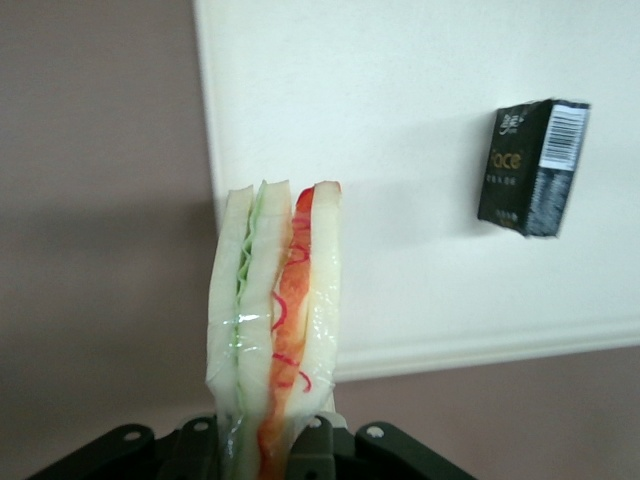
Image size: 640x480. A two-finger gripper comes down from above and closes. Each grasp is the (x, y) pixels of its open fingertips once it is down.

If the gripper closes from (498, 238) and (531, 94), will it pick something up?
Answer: Yes

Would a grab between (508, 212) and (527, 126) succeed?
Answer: No

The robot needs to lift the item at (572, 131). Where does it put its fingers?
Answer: [[500, 239], [535, 95]]

